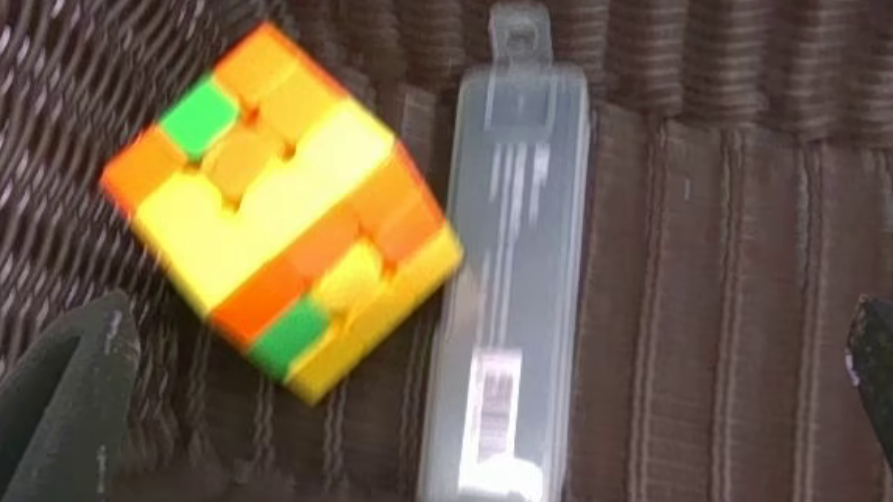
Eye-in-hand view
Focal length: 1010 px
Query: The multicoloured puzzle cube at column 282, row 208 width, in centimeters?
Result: Roughly 7.9 cm.
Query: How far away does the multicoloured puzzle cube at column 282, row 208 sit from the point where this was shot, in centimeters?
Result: Roughly 22.8 cm.
